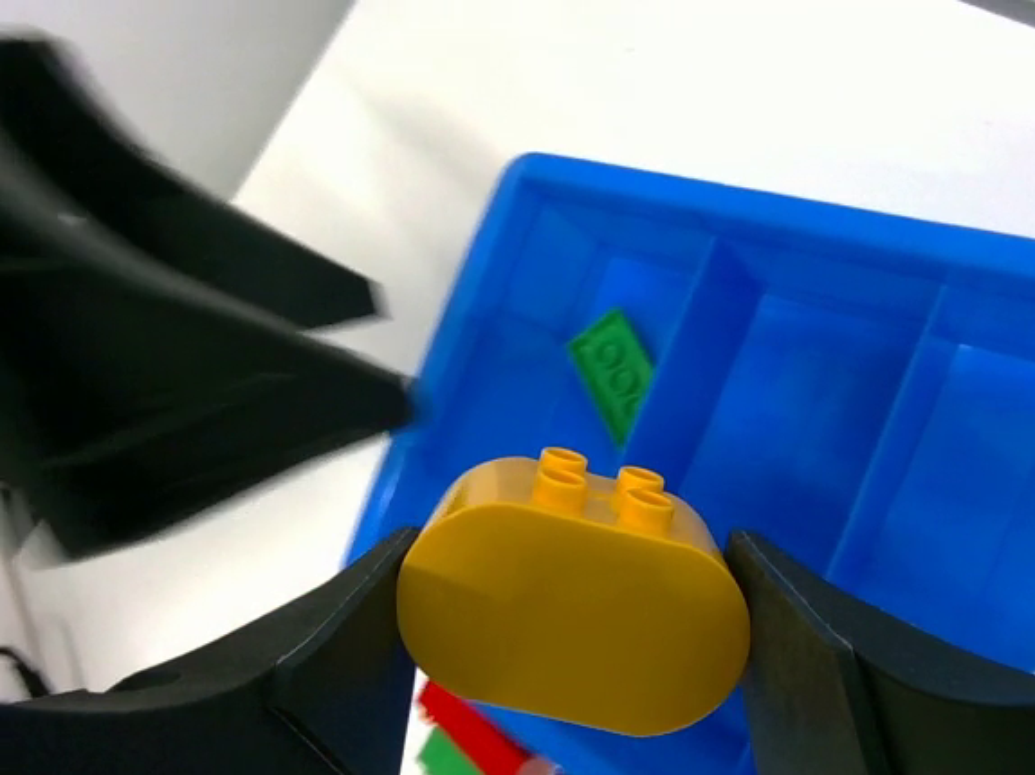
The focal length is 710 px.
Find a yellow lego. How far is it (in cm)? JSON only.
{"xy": [574, 599], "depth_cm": 11.9}
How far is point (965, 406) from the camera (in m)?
0.259
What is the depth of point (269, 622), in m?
0.094
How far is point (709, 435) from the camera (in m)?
0.307
